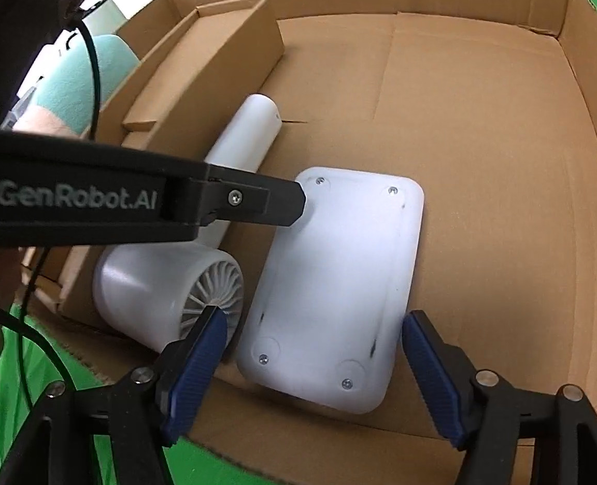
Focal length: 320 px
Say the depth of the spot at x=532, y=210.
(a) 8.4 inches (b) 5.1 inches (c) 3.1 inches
b

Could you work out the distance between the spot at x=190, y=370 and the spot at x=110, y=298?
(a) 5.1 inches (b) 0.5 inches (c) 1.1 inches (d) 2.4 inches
d

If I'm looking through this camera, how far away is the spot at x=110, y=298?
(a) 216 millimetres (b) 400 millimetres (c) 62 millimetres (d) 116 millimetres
d

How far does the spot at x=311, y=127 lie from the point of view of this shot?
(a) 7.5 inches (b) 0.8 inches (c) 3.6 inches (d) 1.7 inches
a

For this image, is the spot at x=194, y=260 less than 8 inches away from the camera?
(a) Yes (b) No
a

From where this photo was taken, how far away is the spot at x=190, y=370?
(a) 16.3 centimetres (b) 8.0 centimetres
b

